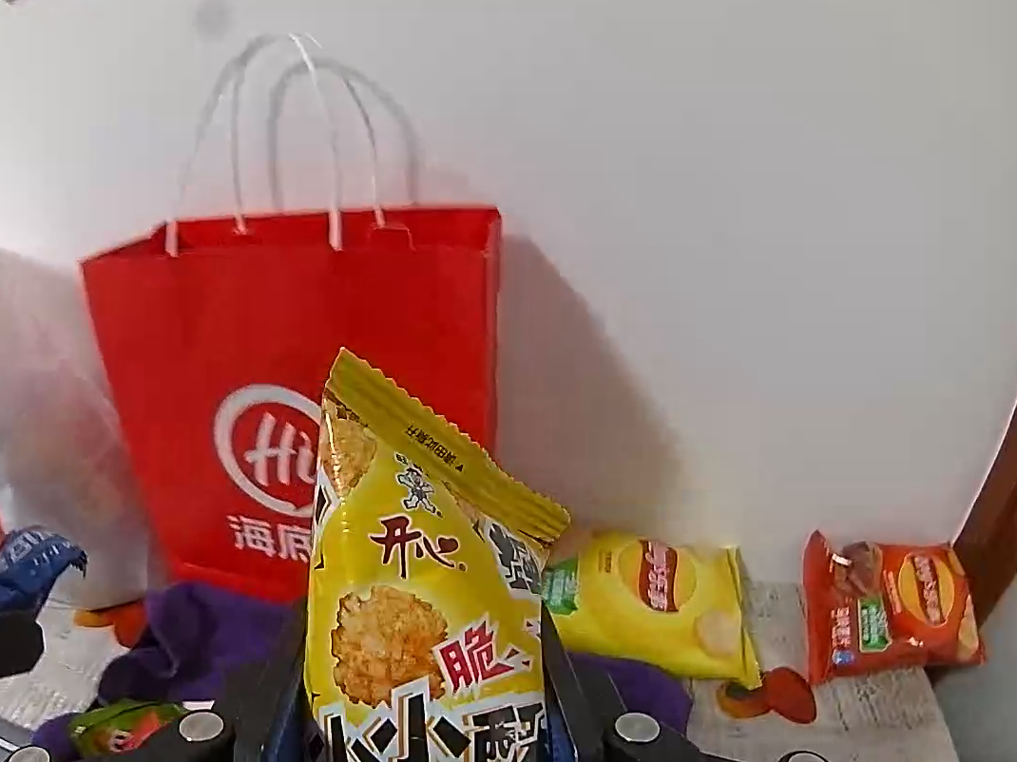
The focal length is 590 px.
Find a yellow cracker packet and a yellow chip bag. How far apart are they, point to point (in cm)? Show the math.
Yellow cracker packet: pixel (420, 672), depth ≈ 8.3 cm
Yellow chip bag: pixel (632, 599), depth ≈ 36.7 cm
Difference across the image ≈ 15.2 cm
Depth difference = 36.7 − 8.3 = 28.4 cm
Distance = √(difference across the image² + depth difference²) = √(15.2² + 28.4²) = 32.2 cm
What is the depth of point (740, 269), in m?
0.312
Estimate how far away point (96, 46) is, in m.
0.280
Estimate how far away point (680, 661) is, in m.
0.341
